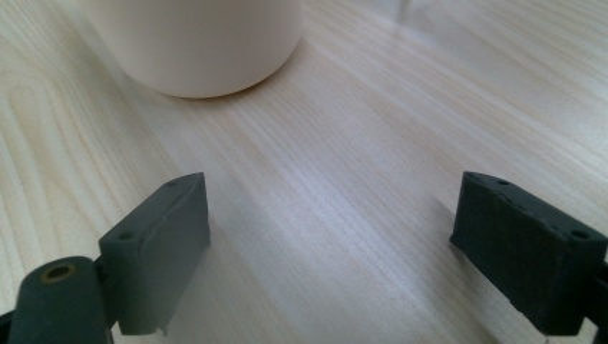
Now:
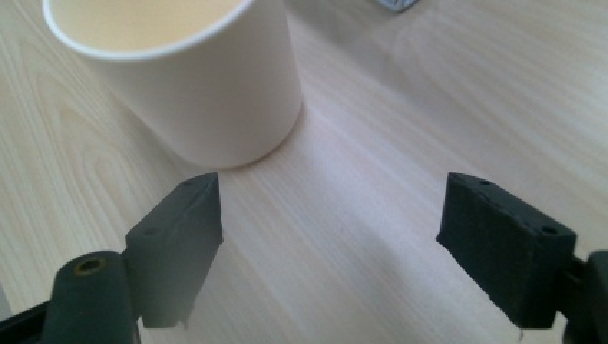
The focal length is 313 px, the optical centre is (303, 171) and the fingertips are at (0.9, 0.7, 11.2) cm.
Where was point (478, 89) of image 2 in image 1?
[516, 34]
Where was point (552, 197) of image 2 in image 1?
out of view
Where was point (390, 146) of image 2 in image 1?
[415, 88]
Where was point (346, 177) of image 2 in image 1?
[359, 119]
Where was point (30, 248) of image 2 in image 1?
out of view
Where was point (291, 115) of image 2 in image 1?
[288, 47]
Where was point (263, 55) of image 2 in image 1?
out of view
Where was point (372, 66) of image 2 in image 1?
[386, 6]
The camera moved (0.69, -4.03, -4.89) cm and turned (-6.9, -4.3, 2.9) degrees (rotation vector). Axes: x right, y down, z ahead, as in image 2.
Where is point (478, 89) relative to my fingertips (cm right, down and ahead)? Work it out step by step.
Same point in image 1: (516, 34)
Lens distortion: small
With the camera's turn undone = (516, 34) rotated by (6.9, 4.3, -2.9) degrees = (559, -37)
Shift in y = -37 - 89 = -126 px
Pixels from centre = -37 - 171 = -208 px
Depth = (focal length × move down - pixels from centre × move ahead) / shift = (313 × (-4.03) - (-208) × (-4.89)) / (-126) = (-1261.39 - 1017.12) / (-126) = -2278.51 / (-126) = 18.1 cm
Right of the camera = (x - centre x) × depth / focal length = (478 - 303) × 18.1 / 313 = 10.1 cm
Down from the camera = (y - centre y) × depth / focal length = (89 - 171) × 18.1 / 313 = -4.7 cm
Offset = (right, down, depth) - fingertips = (10.1, -4.7, 18.1) - (0.9, 0.7, 11.2) = (9.2, -5.4, 6.9) cm
Would closing now pinch that exact spot? no
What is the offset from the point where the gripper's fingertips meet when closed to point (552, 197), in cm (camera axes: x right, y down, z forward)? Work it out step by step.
Same point in image 1: out of view, so can't triangulate
Depth by eye ≈ 15.5 cm
Right of the camera ≈ 12.5 cm
Down from the camera ≈ 1.3 cm
Offset = (right, down, depth) - fingertips = (12.5, 1.3, 15.5) - (0.9, 0.7, 11.2) = (11.6, 0.6, 4.3) cm
Would closing now pinch that exact spot? no
